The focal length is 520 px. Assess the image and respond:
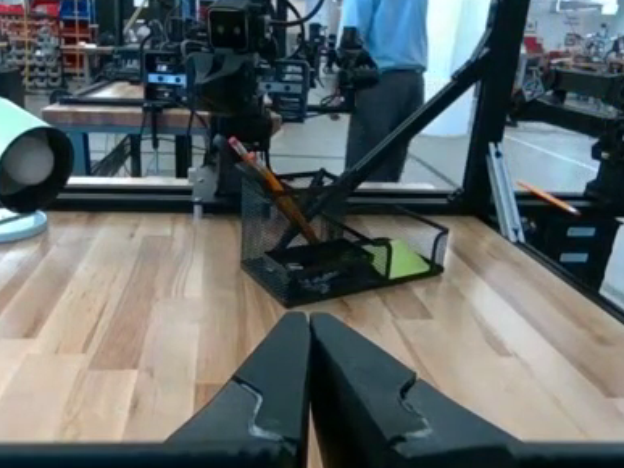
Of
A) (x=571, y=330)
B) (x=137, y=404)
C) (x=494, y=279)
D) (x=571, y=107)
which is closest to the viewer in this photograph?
(x=137, y=404)

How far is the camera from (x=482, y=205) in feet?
2.62

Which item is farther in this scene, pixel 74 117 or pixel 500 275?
pixel 74 117

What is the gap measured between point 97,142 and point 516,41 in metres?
1.87

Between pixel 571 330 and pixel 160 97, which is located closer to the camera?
pixel 571 330

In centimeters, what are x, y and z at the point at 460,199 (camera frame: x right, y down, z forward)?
(22.0, -5.2, 80.5)

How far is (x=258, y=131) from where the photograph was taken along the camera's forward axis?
64.4 centimetres

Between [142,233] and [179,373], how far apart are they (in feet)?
1.02

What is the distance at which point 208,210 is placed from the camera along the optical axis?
739mm

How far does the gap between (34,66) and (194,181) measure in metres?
4.68

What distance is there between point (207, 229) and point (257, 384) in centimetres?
62.4

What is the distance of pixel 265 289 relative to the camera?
532 mm

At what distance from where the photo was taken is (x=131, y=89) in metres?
2.09

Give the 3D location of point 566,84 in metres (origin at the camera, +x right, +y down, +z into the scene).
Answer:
(0.394, -0.232, 0.850)

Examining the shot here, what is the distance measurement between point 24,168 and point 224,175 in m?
0.26

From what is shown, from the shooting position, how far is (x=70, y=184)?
761 mm

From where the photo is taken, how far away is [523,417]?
37.7 cm

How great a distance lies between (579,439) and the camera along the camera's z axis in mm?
361

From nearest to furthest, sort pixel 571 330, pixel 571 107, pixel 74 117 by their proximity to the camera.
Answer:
pixel 571 330 < pixel 571 107 < pixel 74 117

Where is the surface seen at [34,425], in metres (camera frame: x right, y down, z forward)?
(-0.180, 0.124, 0.321)

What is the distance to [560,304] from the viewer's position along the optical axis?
21.86 inches

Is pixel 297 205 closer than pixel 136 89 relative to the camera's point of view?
Yes
